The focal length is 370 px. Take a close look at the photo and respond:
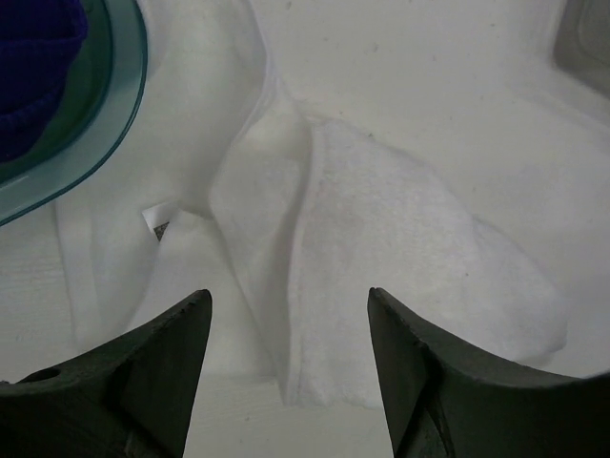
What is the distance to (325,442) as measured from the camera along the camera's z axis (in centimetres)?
35.6

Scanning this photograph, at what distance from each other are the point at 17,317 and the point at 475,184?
39.0 centimetres

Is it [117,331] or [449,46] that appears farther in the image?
[449,46]

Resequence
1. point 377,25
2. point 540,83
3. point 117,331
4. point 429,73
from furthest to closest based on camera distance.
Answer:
point 540,83 > point 429,73 > point 377,25 > point 117,331

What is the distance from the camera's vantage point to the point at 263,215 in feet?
0.935

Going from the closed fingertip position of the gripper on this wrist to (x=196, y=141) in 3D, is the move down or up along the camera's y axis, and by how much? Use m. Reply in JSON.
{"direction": "up", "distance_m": 0.087}

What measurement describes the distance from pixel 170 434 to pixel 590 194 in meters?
0.532

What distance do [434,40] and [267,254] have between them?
233 millimetres

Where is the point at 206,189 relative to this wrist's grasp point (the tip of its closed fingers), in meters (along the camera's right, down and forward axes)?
(-0.067, -0.055, 0.116)

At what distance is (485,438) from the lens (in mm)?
58

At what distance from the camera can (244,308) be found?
0.295 m

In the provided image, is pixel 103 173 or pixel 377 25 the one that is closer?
pixel 103 173

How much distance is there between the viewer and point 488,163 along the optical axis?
373 mm

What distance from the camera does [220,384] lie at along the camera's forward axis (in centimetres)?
29.8

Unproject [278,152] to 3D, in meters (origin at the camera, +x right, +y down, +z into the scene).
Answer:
(-0.025, -0.060, 0.281)

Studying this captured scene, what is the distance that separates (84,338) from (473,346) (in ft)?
0.838

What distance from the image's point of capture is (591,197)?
0.457 meters

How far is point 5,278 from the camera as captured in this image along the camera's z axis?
225 mm

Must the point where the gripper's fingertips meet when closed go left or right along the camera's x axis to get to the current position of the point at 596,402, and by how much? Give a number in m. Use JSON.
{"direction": "right", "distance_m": 0.039}

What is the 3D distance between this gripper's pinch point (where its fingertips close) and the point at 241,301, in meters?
0.155

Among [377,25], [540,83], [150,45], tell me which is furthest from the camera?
[540,83]

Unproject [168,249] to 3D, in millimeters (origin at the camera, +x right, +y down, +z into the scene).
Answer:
(-101, 12, 262)

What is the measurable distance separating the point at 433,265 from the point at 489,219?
4.15 inches

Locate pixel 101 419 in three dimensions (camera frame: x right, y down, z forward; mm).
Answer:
(-39, 35, 68)

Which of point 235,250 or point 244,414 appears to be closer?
point 235,250

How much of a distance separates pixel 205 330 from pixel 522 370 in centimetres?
10.5

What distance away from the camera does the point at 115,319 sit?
10.09 inches
